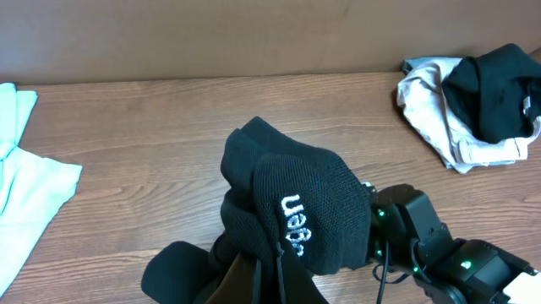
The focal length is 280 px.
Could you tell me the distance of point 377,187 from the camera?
60.5cm

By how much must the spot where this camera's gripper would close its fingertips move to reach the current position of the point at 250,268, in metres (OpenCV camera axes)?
(-0.004, -0.005, -0.027)

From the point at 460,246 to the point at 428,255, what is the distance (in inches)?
1.66

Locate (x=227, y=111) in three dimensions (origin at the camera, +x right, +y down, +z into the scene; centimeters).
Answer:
(-10.2, -9.8, 63.5)

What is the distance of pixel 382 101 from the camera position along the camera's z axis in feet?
2.30

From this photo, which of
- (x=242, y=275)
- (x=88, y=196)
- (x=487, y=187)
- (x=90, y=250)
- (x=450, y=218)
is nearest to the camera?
(x=242, y=275)

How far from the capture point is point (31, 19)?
453mm

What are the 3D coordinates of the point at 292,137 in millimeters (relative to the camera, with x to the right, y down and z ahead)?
(46, -37, 627)

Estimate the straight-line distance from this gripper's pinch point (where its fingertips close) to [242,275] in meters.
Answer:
0.03

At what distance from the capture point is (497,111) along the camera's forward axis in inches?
21.19

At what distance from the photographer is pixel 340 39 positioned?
0.60 m

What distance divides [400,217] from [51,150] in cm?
64.8

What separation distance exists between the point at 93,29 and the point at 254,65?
1.047ft

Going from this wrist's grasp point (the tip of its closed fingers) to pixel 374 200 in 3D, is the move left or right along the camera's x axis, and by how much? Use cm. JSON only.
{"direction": "right", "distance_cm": 14.6}

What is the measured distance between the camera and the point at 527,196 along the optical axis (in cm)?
64.2

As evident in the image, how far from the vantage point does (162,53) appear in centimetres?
56.4

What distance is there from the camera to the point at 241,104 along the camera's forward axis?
64.7cm

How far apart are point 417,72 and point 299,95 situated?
0.931ft

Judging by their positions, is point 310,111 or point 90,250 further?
point 310,111

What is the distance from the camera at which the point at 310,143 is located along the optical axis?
0.63 meters

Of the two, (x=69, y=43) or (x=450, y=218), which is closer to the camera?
(x=69, y=43)

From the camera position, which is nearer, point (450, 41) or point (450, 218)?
point (450, 218)

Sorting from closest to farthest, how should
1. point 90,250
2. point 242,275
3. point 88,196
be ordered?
1. point 242,275
2. point 90,250
3. point 88,196

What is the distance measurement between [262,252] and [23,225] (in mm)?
606

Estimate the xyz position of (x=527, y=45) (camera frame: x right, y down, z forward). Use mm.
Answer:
(686, -292, 732)

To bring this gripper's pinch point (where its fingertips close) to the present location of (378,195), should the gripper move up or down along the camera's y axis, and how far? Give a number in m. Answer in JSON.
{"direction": "down", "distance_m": 0.026}

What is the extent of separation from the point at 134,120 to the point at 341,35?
0.48 meters
